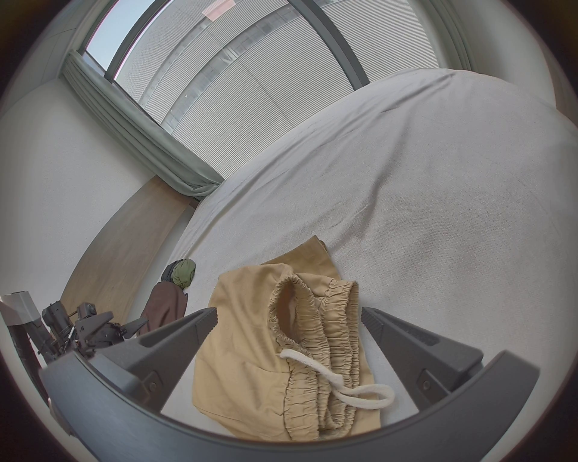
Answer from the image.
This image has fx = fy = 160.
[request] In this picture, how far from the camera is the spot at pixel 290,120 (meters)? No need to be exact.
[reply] It's 1.00 m away.
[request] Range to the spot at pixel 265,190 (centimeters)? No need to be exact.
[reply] Its depth is about 47 cm.
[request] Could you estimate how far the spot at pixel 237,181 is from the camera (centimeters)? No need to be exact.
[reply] Maybe 84 cm.
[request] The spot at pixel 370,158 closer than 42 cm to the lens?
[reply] yep
